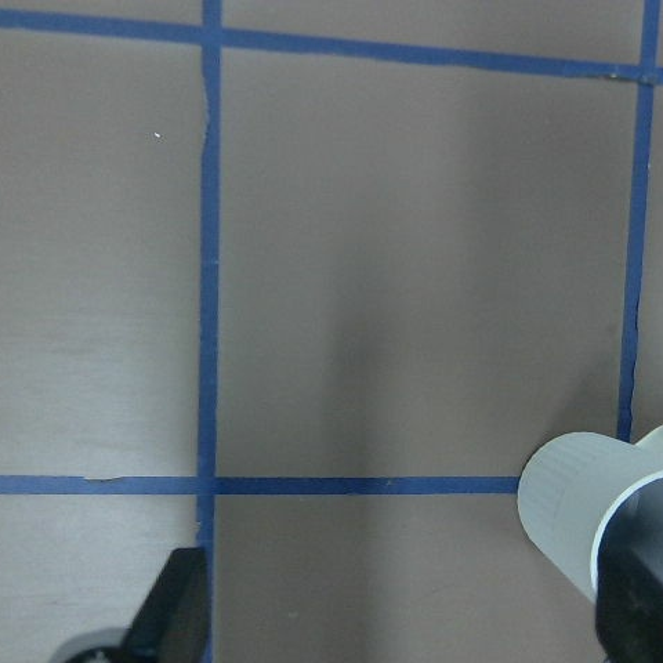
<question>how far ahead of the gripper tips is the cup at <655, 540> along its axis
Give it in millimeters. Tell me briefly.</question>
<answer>215 millimeters from the fingertips.</answer>
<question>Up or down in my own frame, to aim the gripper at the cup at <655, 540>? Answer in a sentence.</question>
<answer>It's down in the gripper's frame.</answer>
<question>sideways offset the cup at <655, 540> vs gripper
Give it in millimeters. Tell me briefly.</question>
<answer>Maybe 173 millimeters to the right.</answer>
